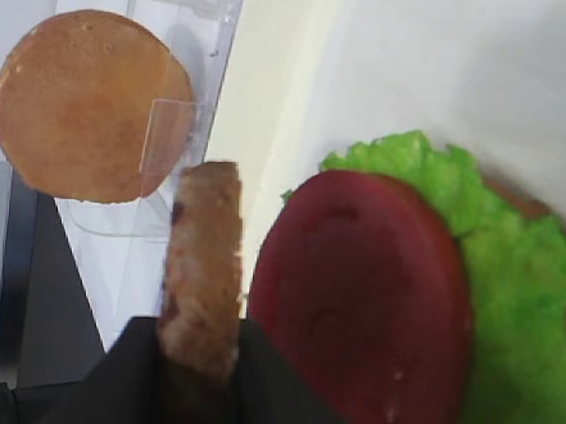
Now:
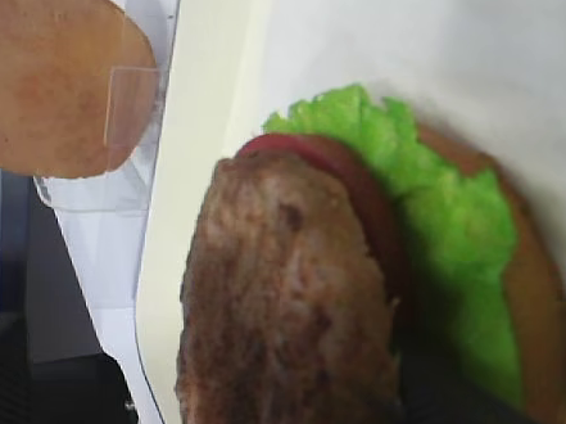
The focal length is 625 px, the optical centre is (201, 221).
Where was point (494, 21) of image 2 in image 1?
[550, 82]
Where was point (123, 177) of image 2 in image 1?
[150, 205]
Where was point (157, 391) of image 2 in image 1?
hidden
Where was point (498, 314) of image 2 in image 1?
[561, 345]
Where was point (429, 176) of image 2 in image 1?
[492, 218]
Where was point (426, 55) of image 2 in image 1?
[481, 108]
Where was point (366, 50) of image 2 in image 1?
[418, 99]
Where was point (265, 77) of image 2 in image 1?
[309, 117]
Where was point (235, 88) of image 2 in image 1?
[277, 125]
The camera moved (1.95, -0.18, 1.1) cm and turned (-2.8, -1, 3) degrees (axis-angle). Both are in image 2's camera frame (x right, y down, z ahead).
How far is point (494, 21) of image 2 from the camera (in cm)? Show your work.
Same point in image 1: (550, 82)
Lens distortion: small
With the camera's turn undone = (550, 82) rotated by (2.8, 1, -3) degrees = (560, 29)
Disparity in x = 560 − 494 = 66 px
Pixels from centre = 560 − 201 = 359 px
Depth = (focal length × move right − pixels from centre × move ahead) / disparity = (625 × 1.95 − 359 × 1.1) / 66 = (1218.75 − 394.9) / 66 = 823.85 / 66 = 12.5 cm
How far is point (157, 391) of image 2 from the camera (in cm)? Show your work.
Same point in image 1: hidden, so can't triangulate
Depth ≈ 26.6 cm
